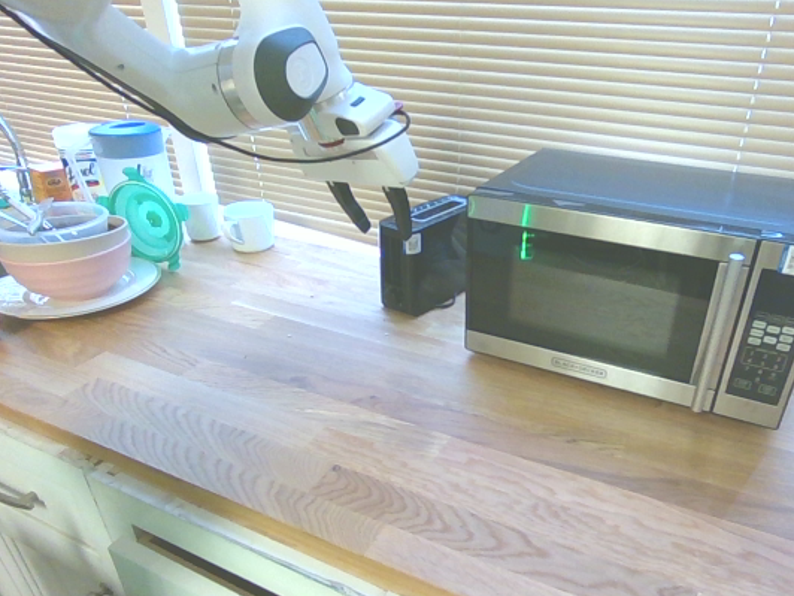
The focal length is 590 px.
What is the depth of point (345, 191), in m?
0.84
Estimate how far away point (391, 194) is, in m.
0.78
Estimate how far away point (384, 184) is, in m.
0.77
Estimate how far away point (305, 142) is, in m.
0.79
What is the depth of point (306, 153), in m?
0.80
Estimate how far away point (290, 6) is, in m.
0.62
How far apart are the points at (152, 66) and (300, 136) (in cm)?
21.5
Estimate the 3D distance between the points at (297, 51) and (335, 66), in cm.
8.6
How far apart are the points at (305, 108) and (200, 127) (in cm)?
12.3
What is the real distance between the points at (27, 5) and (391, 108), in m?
0.36
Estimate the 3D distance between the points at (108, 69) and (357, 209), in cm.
36.4
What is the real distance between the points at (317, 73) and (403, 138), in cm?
12.8
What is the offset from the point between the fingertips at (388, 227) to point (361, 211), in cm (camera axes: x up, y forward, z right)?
2.5, 0.4, -4.0
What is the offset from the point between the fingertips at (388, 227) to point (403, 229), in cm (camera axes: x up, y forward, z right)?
-0.9, -4.0, 2.6
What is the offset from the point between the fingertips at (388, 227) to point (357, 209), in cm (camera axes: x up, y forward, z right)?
2.6, -0.3, -4.6
